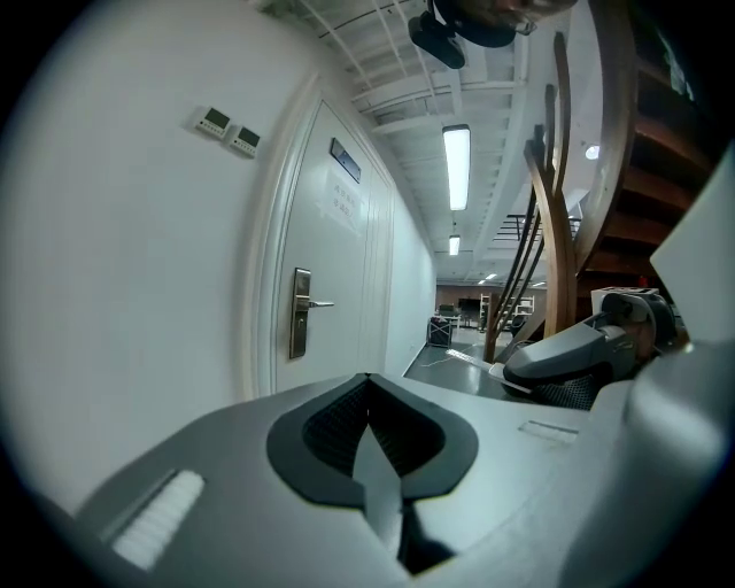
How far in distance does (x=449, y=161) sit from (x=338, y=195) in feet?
3.415

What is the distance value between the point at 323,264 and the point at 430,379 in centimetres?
210.9

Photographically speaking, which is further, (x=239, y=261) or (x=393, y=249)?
(x=393, y=249)

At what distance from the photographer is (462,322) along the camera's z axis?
149.66 inches

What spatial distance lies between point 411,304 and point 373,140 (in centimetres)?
177.9

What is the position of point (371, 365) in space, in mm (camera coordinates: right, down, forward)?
(28, 533, 1161)

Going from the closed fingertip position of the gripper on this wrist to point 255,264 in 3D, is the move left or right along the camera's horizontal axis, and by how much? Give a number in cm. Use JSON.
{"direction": "left", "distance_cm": 31.9}

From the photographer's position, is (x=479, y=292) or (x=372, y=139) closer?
(x=372, y=139)

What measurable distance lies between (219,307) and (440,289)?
4.338 metres

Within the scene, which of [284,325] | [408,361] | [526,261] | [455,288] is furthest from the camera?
[455,288]

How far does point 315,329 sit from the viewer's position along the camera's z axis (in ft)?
2.220

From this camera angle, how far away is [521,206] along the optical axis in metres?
2.641

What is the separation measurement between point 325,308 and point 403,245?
1254 mm

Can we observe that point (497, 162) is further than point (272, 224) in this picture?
Yes

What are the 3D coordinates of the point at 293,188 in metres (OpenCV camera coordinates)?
(-0.256, -0.350, 0.525)

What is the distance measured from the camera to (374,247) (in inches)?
44.04

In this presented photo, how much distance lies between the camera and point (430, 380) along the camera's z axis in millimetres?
2019

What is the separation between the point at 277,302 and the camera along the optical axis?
1.700 feet

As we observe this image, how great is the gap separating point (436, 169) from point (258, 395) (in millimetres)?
2258

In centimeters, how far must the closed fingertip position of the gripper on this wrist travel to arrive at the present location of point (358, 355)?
95.0

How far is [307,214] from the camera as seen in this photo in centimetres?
60.0

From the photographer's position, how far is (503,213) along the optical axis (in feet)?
5.948

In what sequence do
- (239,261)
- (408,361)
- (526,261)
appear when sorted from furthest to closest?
(408,361) → (526,261) → (239,261)

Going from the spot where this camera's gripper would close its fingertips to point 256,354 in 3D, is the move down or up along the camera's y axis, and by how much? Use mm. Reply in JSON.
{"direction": "down", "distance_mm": 133}

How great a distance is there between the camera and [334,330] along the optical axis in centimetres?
79.0

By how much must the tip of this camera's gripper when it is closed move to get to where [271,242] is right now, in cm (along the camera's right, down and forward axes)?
(-29.6, -19.5, 36.5)

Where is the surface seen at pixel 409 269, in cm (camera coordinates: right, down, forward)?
(48.0, -23.8, 194.9)
